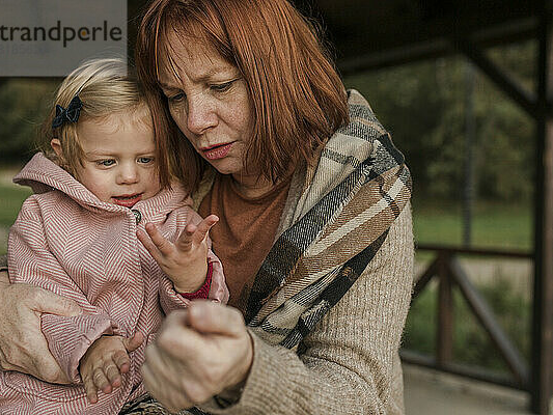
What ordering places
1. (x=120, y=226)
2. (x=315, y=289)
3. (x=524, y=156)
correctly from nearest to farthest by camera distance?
(x=315, y=289)
(x=120, y=226)
(x=524, y=156)

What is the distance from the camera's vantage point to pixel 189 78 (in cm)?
137

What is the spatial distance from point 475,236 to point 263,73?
1539cm

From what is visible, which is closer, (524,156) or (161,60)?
(161,60)

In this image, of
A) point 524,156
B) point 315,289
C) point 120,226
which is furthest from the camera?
point 524,156

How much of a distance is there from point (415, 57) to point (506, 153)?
12.6 metres

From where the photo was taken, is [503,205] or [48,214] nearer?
[48,214]

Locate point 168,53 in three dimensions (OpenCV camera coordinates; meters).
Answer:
(-0.21, -0.29, 1.38)

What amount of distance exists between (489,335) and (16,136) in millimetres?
5324

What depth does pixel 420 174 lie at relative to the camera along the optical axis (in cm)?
1637

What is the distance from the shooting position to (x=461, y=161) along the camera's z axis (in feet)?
53.3

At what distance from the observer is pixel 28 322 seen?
52.9 inches

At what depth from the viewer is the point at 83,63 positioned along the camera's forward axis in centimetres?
173

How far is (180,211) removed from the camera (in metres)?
1.57

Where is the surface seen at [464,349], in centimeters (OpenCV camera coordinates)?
(184, 139, 709)

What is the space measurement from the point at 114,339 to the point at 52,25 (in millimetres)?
1053

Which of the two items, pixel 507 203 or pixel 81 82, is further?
pixel 507 203

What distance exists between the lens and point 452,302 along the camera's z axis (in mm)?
5419

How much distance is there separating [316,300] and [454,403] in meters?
3.65

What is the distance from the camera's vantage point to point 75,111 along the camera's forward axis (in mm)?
1494

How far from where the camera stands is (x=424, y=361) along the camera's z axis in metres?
5.31

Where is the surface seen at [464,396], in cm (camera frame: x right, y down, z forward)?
(123, 124, 474)

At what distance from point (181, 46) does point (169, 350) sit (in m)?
0.74
